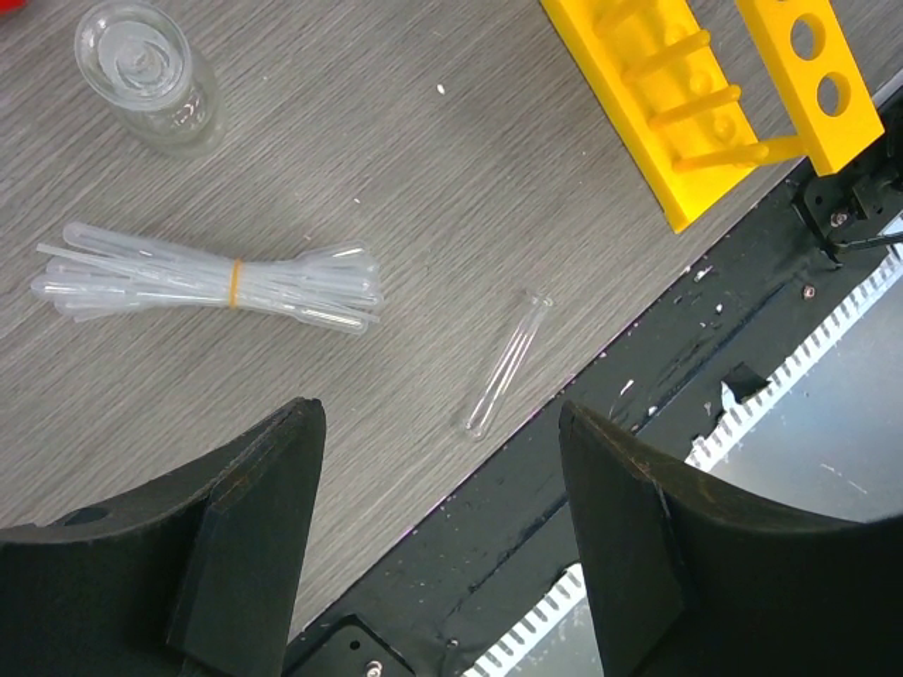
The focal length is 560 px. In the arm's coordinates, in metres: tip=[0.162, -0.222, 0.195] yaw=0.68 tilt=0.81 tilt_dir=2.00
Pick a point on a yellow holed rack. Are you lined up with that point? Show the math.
Yellow holed rack: at (644, 55)
Where the gripper would land, going straight down: (364, 343)
Gap right in the image ~ 0.167 m
Gap up in the image ~ 0.172 m
Image right, in the arm's axes = (cos(yaw), sin(yaw)) = (cos(0.68), sin(0.68)) = (0.778, 0.629)
Image up, in the arm's axes = (-sin(yaw), cos(yaw)) = (-0.629, 0.778)
Move = gap right * image right + gap up * image up = 0.167 * (0.778, 0.629) + 0.172 * (-0.629, 0.778) = (0.022, 0.239) m
Goal = tip + move = (0.162, -0.222) + (0.022, 0.239) = (0.184, 0.017) m
Distance to move = sqrt(0.022**2 + 0.239**2) = 0.240 m
Lined up (within 0.02 m)? 0.240 >= 0.02, so no
